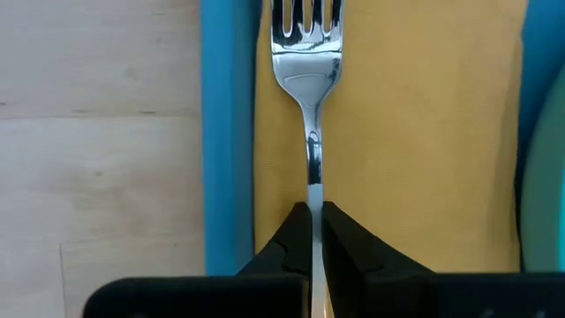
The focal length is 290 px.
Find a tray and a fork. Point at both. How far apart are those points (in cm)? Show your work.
Tray: pixel (228, 132), depth ~ 9.2 cm
Fork: pixel (306, 53), depth ~ 9.7 cm
Difference in the image plane ~ 3.8 cm
Depth difference = 9.7 - 9.2 = 0.5 cm
Straight-line distance = sqrt(difference in the image plane**2 + depth difference**2) = sqrt(3.8**2 + 0.5**2) = 3.8 cm
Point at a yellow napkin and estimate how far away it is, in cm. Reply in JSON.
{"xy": [416, 132], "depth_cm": 11.5}
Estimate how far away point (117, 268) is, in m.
0.104
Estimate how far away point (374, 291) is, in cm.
5.3
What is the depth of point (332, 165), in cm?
10.8
